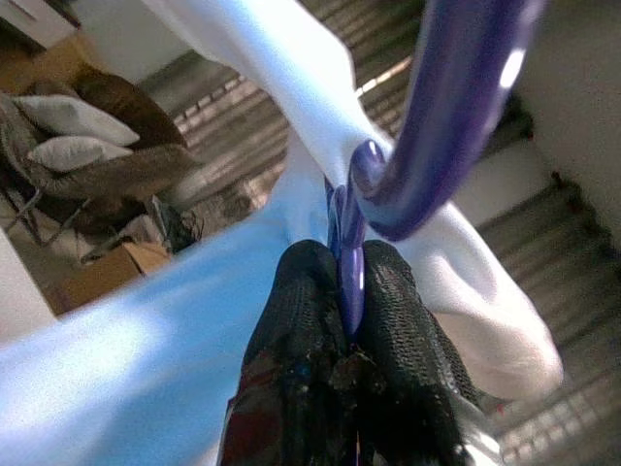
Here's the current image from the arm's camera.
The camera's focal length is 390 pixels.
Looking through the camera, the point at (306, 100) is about 0.101 m away.
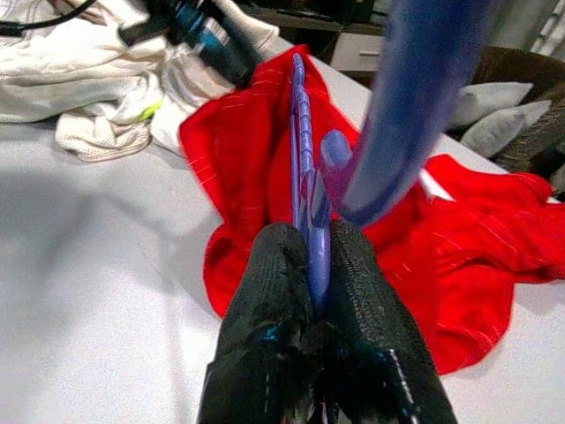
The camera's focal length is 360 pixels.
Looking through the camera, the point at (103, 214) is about 0.299 m away.
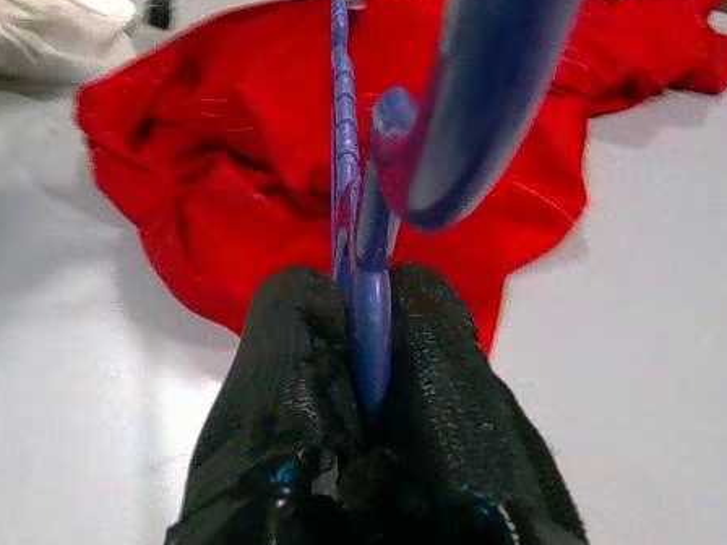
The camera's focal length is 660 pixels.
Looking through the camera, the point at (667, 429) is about 0.262 m away.
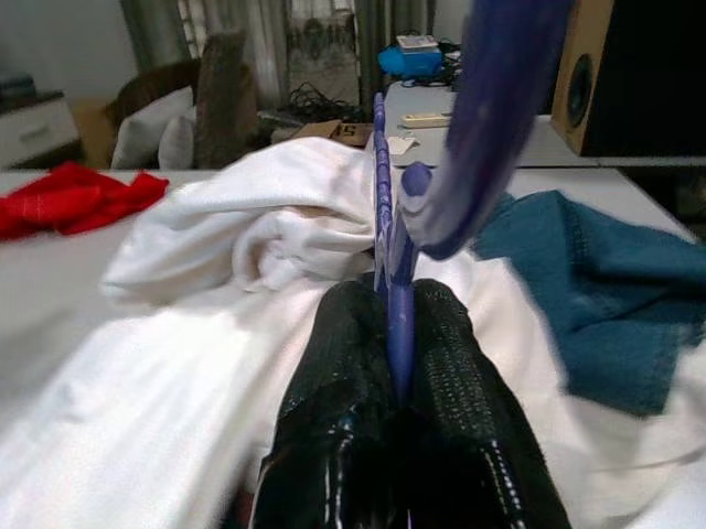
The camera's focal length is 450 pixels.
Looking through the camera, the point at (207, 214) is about 0.238 m away.
